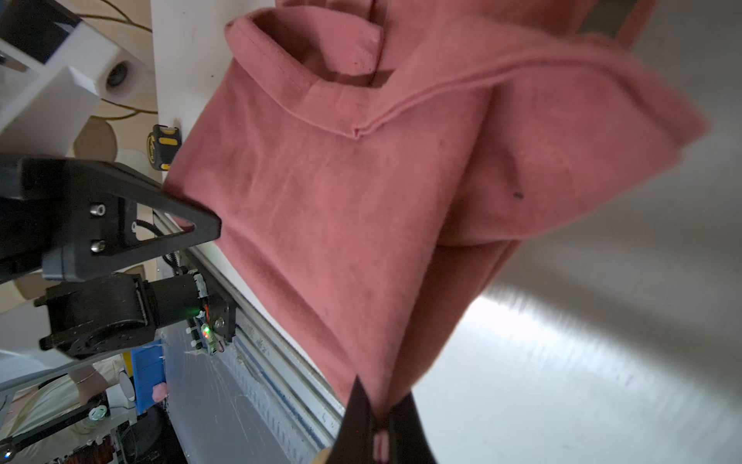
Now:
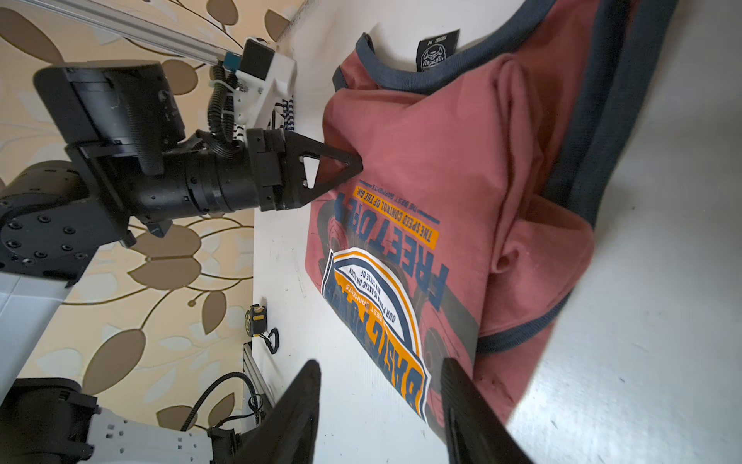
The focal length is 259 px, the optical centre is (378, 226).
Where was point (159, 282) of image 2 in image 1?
out of view
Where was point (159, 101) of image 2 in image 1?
moved
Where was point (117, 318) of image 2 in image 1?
out of view
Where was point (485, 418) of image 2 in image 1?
on the gripper
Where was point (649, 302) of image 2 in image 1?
out of view
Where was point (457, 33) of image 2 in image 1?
out of view
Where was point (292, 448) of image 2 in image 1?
on the gripper
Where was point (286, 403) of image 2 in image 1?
on the gripper
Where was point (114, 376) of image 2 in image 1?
out of view
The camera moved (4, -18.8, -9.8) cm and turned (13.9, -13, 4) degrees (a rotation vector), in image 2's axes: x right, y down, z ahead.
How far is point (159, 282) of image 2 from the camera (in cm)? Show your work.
Same point in image 1: out of view, so can't triangulate
Depth by eye ≈ 64.1 cm
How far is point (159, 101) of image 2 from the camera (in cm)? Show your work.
Same point in image 1: it moved, so can't triangulate
Depth by eye ≈ 19.3 cm
